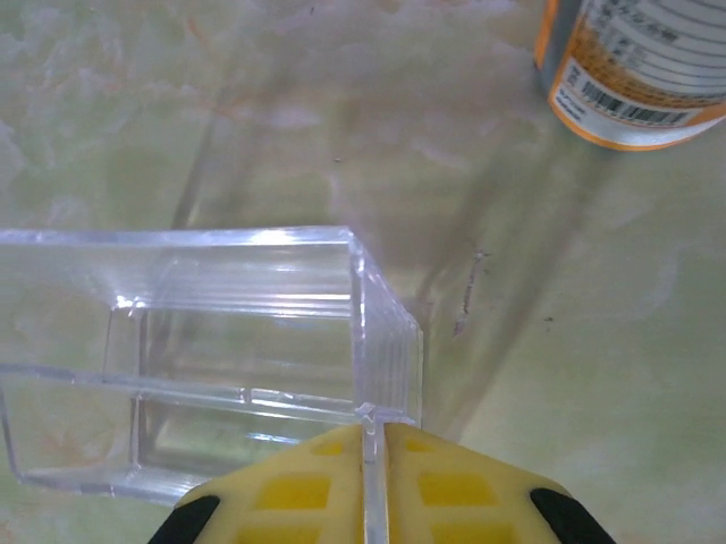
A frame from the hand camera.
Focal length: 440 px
**Question:** Order pixel (387, 151) and pixel (458, 449) by distance to the camera: which is closest? Reply in plain English.
**Answer:** Going with pixel (458, 449).

**Question:** Estimate the camera's range to pixel (676, 92). I need it in inches. Reply in plain English.
**Answer:** 3.1 inches from the camera.

**Question:** What's the distance to pixel (449, 322) from the camera position in inches? Reply in plain English.
**Answer:** That's 5.3 inches.

**Question:** Checking: how far is pixel (449, 322) from pixel (387, 151) in inches? Reply in plain English.
**Answer:** Around 2.2 inches.

